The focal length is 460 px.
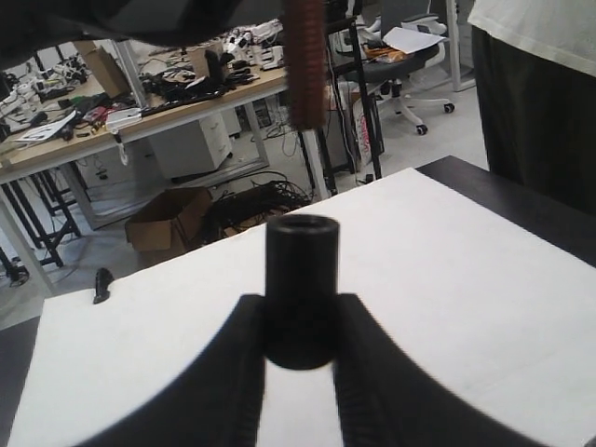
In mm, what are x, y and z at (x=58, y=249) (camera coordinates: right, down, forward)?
(-1393, 273, 2677)

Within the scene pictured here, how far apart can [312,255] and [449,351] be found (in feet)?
1.17

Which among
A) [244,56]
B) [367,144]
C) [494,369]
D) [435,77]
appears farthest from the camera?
[435,77]

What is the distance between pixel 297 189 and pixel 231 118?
1.30m

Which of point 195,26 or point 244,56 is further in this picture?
point 244,56

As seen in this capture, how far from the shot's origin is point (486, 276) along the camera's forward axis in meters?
0.48

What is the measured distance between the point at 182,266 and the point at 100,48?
1.62 metres

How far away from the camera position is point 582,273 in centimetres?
45.4

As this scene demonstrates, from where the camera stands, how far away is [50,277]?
2379 mm

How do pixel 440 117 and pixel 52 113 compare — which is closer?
pixel 52 113

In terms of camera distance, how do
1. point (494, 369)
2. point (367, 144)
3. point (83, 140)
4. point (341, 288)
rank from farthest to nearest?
point (367, 144) → point (83, 140) → point (341, 288) → point (494, 369)

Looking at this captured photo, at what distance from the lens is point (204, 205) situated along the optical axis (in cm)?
216.1

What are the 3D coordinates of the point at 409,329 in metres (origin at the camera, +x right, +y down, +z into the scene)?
(0.107, 0.123, 0.444)

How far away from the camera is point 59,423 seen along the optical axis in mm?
450

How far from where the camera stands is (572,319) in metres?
0.41

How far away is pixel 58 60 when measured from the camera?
4.14 m

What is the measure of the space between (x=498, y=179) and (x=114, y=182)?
3.28 meters

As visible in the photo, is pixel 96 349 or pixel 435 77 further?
pixel 435 77

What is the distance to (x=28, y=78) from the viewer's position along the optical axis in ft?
7.49

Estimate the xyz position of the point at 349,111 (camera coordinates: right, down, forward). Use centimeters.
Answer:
(27.1, -48.0, 241.7)

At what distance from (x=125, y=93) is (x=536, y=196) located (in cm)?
184.5

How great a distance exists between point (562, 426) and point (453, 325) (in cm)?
12.3

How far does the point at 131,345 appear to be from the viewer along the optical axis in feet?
1.73
